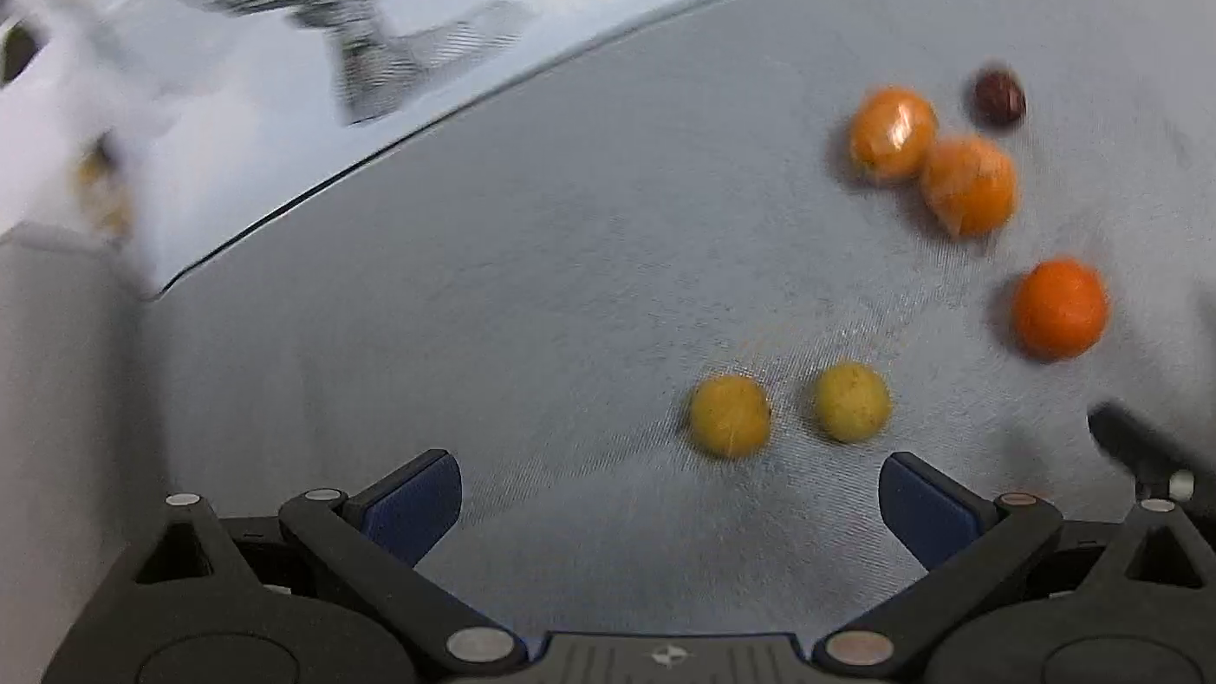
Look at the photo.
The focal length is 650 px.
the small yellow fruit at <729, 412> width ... 2.6 centimeters
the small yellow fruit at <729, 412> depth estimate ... 20.3 centimeters
